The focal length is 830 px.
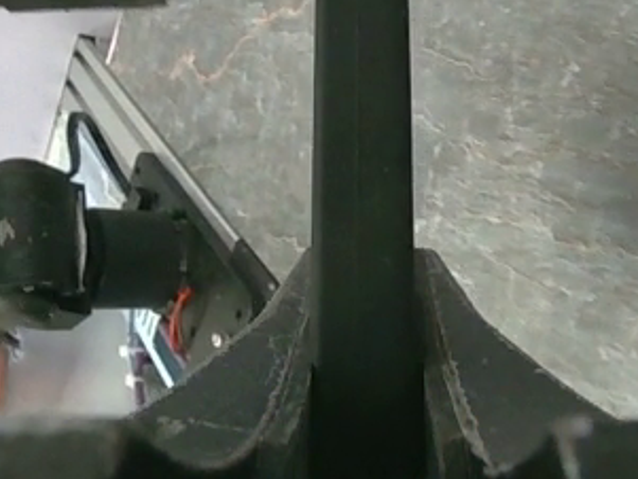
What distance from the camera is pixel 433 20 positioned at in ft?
1.23

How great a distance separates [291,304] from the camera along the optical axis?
11.5cm

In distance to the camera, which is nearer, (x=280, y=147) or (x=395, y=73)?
(x=395, y=73)

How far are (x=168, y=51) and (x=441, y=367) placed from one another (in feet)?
1.81

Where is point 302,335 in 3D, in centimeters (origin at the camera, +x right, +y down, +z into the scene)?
(-0.2, 1.2, 10.4)

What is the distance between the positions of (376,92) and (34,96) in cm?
74.2

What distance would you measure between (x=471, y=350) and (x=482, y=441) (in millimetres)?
28

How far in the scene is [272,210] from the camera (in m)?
0.48

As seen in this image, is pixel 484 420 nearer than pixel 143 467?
No

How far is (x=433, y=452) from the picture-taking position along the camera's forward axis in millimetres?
85

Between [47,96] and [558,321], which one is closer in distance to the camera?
[558,321]

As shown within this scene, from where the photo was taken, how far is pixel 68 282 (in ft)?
1.54

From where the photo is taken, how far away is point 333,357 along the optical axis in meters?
0.09

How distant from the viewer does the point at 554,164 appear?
0.32 metres

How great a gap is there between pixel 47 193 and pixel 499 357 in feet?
1.36

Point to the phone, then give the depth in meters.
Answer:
(363, 128), 0.099 meters

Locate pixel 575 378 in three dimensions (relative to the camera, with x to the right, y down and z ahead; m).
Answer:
(0.095, 0.051, 0.305)

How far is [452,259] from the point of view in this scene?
36.1cm
